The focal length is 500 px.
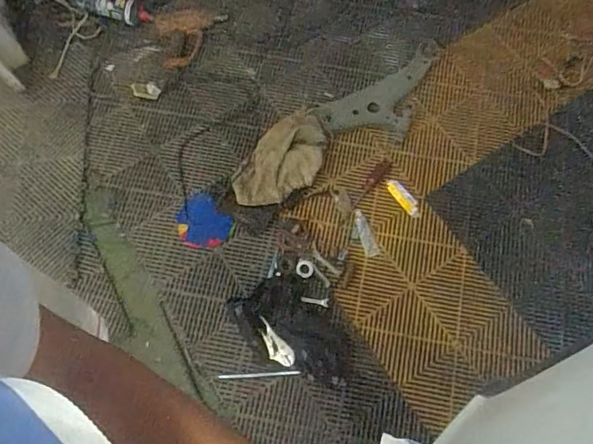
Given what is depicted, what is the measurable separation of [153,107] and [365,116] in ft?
2.180

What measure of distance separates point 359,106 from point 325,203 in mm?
332

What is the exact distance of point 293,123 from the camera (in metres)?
1.535

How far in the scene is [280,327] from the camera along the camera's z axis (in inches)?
52.79

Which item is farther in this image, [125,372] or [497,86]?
[497,86]

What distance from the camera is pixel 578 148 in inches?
58.30

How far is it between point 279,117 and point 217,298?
59.2 centimetres

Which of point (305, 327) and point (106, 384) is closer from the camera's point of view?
point (106, 384)

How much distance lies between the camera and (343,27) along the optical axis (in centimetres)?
173.9

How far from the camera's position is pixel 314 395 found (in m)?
1.286

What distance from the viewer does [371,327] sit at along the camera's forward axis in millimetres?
1347

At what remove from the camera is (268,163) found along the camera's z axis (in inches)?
57.48

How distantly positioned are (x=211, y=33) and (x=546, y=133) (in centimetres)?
109.7

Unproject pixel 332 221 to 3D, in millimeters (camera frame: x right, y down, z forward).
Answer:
(106, -1, 1445)

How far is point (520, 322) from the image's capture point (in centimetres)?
133.5

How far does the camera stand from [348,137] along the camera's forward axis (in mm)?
1537

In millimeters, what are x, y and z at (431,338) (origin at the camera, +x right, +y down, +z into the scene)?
(367, 316, 1337)

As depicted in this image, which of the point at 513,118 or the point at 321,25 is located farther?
the point at 321,25

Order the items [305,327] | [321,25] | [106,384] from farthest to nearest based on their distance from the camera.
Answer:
1. [321,25]
2. [305,327]
3. [106,384]

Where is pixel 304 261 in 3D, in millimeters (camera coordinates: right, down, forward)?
(23, 112, 1402)

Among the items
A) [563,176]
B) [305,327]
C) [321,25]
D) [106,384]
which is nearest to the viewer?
[106,384]

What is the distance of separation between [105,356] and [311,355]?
101.4cm

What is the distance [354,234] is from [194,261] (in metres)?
0.465
